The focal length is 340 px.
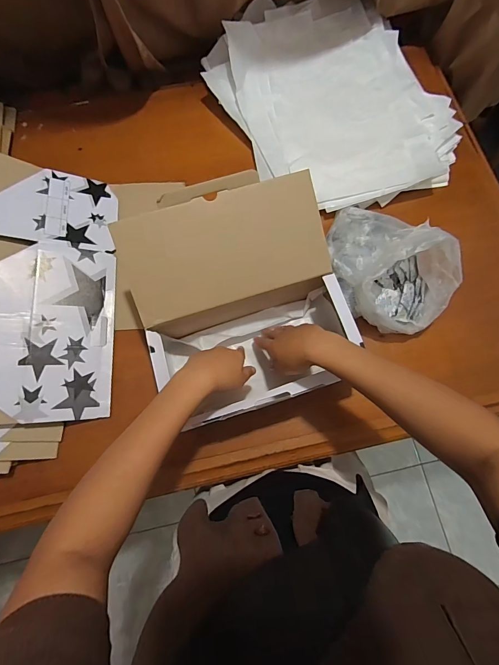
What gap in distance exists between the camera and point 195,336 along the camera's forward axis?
21.41 inches

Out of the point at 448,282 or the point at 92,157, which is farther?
the point at 92,157

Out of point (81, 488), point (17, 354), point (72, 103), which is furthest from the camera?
point (72, 103)

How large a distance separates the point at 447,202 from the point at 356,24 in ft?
1.36

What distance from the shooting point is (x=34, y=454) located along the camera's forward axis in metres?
0.51

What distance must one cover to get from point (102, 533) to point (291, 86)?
2.574 ft

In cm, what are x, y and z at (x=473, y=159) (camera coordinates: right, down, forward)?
(42.3, -32.8, 62.8)

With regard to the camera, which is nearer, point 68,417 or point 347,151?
point 68,417

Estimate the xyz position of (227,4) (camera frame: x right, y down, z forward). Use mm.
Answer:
(-41, -589, 579)

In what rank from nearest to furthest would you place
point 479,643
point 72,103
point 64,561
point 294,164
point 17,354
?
point 479,643 → point 64,561 → point 17,354 → point 294,164 → point 72,103

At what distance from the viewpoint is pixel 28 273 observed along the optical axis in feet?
1.69

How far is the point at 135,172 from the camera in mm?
637

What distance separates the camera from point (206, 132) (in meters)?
0.66

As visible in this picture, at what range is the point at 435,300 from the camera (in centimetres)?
52.4

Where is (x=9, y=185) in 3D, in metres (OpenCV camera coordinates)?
(-0.384, -0.235, 0.522)

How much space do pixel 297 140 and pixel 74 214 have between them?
431 millimetres

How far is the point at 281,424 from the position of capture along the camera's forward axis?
0.54 meters

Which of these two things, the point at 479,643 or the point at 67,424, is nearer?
the point at 479,643

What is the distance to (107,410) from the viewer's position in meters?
0.53

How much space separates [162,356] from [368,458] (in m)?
1.00

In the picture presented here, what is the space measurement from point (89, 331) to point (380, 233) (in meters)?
0.49

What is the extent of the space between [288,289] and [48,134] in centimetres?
58.1

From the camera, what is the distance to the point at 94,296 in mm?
557
